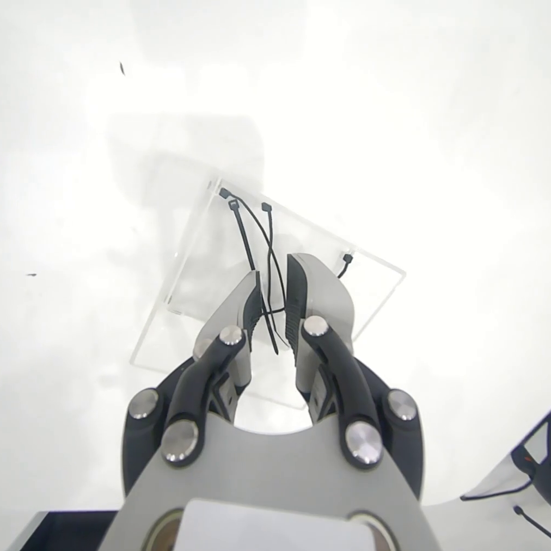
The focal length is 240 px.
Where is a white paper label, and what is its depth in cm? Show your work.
Pixel: (219, 538)
Opposite edges: (177, 537), (372, 537)
Apparent span = 372 - 177 = 195 px
Actual span ≈ 3.4 cm
Distance from the camera = focal length · actual span / apparent span = 240 · 3.4 / 195 = 4.2 cm
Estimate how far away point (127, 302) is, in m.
0.144
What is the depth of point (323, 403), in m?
0.074
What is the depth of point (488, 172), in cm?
13.9
